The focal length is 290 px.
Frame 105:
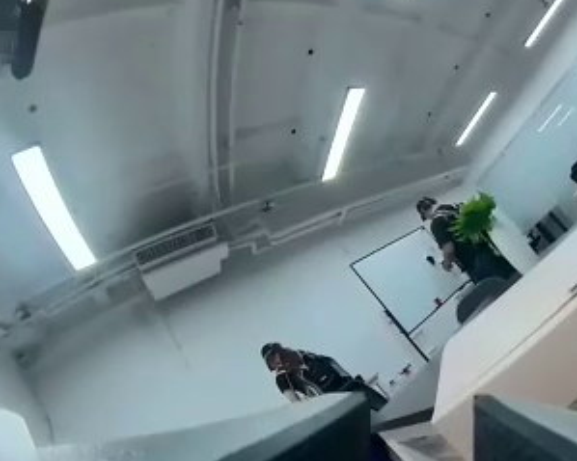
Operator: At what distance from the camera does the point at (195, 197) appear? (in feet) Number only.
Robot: 12.4
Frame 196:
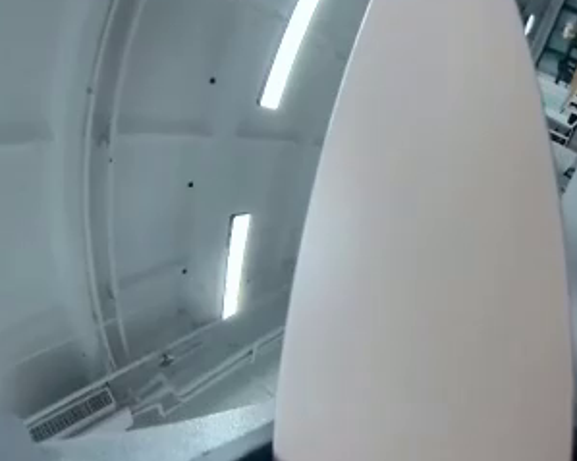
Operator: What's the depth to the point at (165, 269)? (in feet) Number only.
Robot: 11.6
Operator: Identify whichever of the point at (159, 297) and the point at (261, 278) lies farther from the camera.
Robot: point at (261, 278)
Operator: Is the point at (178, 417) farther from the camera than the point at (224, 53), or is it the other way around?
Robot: point at (178, 417)
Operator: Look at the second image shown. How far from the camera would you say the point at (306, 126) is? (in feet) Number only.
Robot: 12.9
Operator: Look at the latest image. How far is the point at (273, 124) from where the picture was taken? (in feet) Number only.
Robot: 11.7
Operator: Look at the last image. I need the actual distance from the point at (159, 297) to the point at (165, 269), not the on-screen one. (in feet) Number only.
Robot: 1.3
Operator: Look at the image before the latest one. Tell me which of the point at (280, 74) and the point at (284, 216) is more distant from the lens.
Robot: point at (284, 216)
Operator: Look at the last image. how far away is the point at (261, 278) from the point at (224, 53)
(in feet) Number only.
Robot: 10.8
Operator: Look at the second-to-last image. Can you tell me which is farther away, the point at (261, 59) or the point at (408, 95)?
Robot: point at (408, 95)
